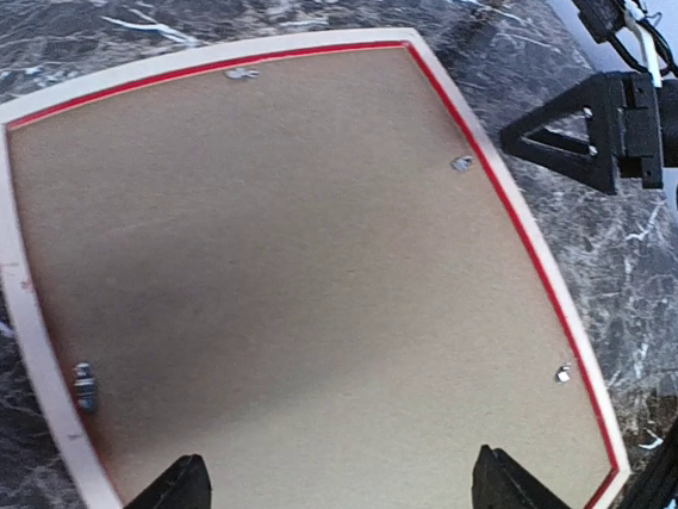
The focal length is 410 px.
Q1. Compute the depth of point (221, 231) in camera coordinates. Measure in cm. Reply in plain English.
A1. Point (221, 231) appears at a camera distance of 20.7 cm.

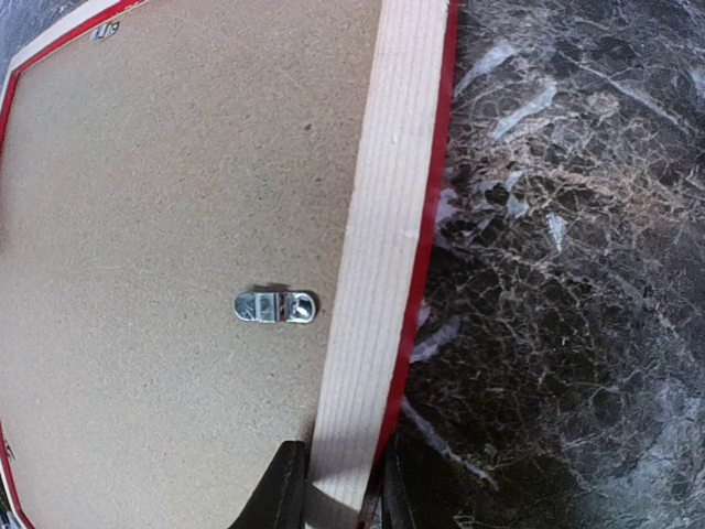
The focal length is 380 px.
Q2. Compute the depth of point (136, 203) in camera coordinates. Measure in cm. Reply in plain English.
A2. Point (136, 203) appears at a camera distance of 12.3 cm.

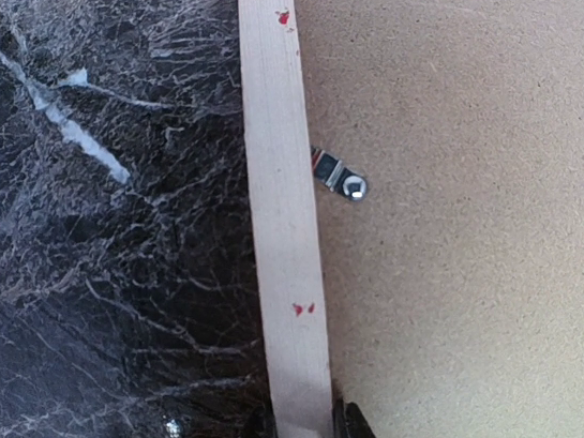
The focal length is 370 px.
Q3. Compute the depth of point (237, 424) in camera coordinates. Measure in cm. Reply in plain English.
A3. Point (237, 424) appears at a camera distance of 10.2 cm.

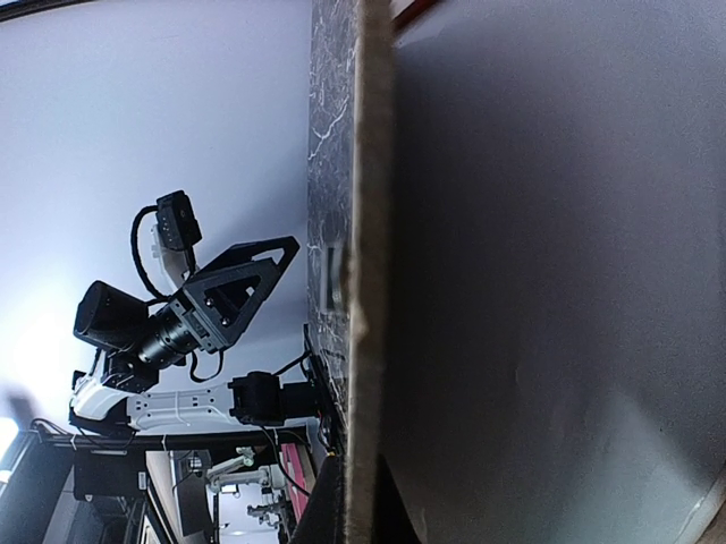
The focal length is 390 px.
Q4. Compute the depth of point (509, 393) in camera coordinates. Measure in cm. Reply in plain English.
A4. Point (509, 393) appears at a camera distance of 16.5 cm.

